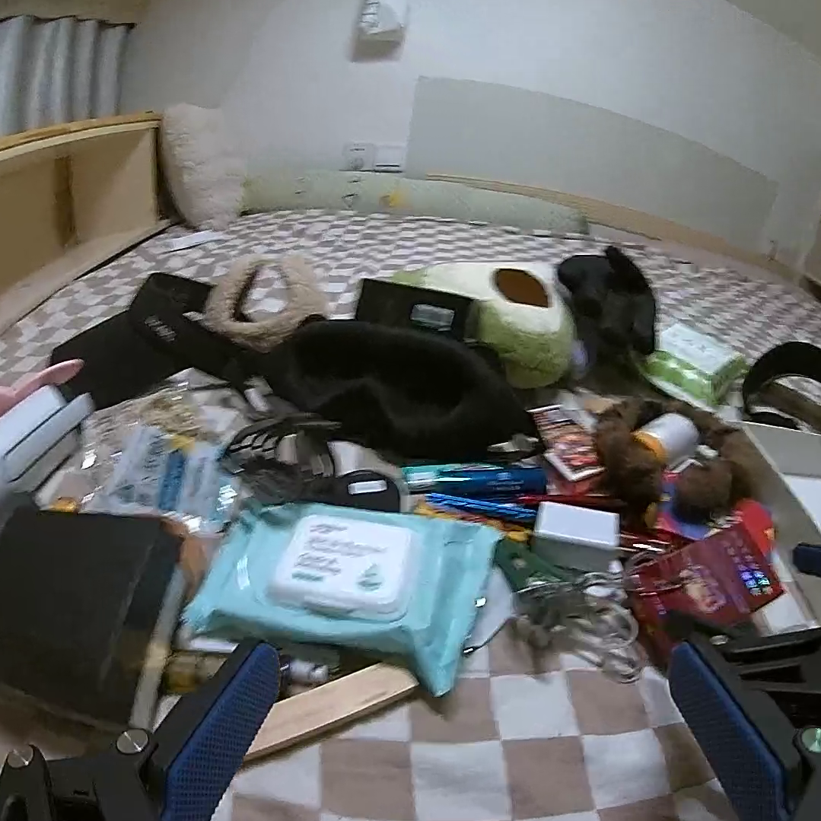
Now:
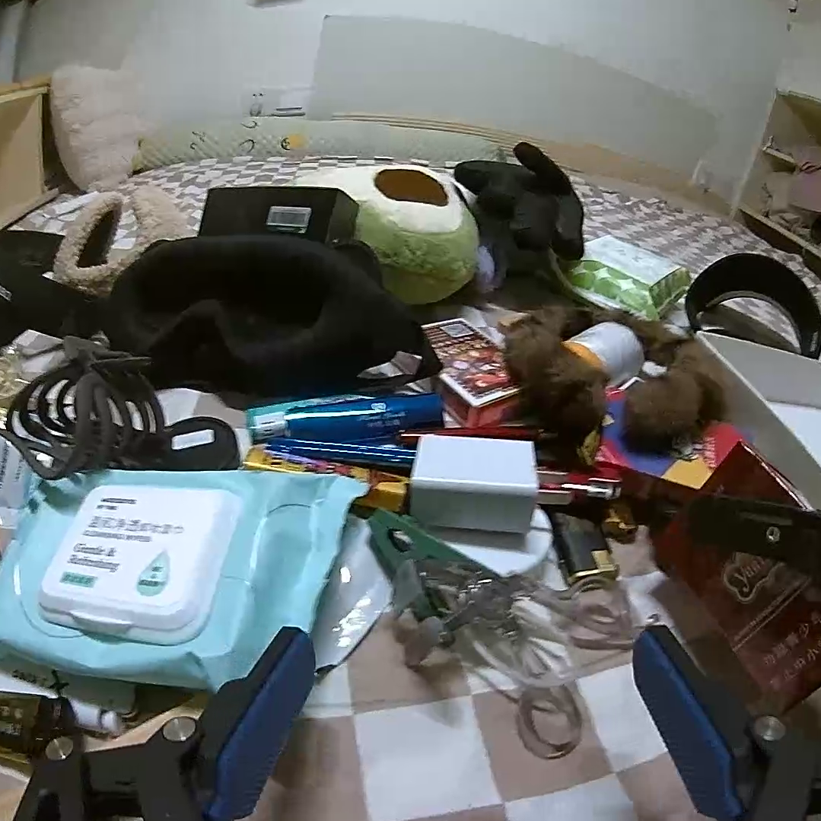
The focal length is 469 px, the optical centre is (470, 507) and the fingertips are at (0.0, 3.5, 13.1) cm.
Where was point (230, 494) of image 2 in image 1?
[412, 530]
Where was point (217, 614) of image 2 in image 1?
[415, 605]
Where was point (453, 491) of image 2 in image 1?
[562, 543]
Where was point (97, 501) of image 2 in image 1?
[310, 526]
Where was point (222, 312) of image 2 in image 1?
[382, 390]
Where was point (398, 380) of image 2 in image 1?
[515, 455]
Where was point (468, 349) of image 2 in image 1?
[566, 433]
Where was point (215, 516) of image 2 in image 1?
[408, 544]
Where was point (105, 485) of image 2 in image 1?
[313, 515]
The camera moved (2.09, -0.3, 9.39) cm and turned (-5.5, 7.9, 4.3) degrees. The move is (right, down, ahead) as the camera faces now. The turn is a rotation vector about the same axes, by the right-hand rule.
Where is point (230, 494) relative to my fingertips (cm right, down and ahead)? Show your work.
In image 1: (412, 530)
Lens distortion: too large to triangulate
Depth by eye: about 15.1 cm
Right of the camera: about -8.5 cm
Down from the camera: about -0.5 cm
Offset = (right, down, depth) - fingertips = (-8.5, -0.5, 15.1) - (0.0, 3.5, 13.1) = (-8.5, -4.0, 2.0) cm
Would closing now pinch that exact spot? no
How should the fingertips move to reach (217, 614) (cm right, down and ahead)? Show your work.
In image 1: (415, 605)
Lens distortion: too large to triangulate
Depth by eye: about 11.9 cm
Right of the camera: about -7.3 cm
Down from the camera: about 3.1 cm
Offset = (right, down, depth) - fingertips = (-7.3, 3.1, 11.9) - (0.0, 3.5, 13.1) = (-7.3, -0.4, -1.2) cm
Would closing now pinch that exact spot? no
